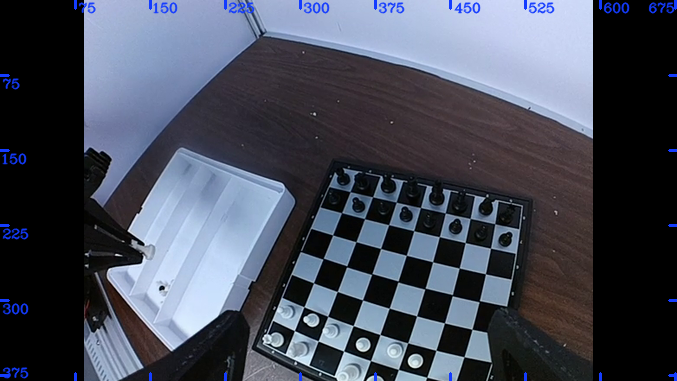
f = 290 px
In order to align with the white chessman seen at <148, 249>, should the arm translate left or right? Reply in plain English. To line up with the white chessman seen at <148, 249>, the gripper must shift left.
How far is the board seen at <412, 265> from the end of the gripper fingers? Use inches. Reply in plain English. The board seen at <412, 265> is located 9.5 inches from the end effector's fingertips.
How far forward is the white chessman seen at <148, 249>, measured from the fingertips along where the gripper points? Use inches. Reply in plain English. The forward offset of the white chessman seen at <148, 249> from the gripper's fingertips along the gripper's pointing direction is 5.0 inches.
